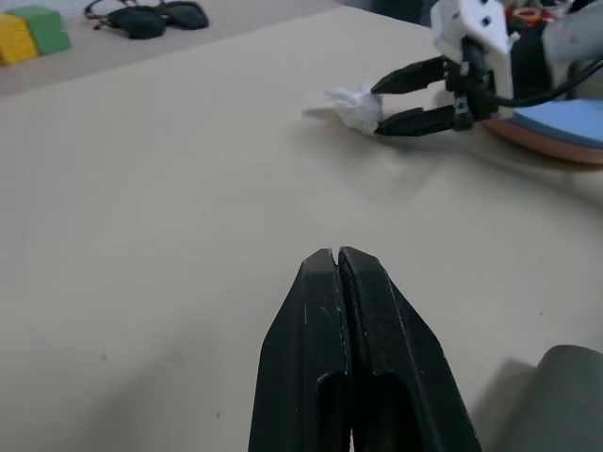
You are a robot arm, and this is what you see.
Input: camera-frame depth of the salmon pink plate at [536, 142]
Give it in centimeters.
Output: About 33.0cm.
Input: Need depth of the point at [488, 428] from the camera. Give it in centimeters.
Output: The camera is 16.1cm from the point at [488, 428].
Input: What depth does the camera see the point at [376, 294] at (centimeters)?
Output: Its depth is about 7.1cm.
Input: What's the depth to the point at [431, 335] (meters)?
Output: It's about 0.065m away.
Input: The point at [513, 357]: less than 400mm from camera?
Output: yes
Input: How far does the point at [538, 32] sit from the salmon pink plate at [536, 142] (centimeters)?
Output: Somewhere around 9.6cm.
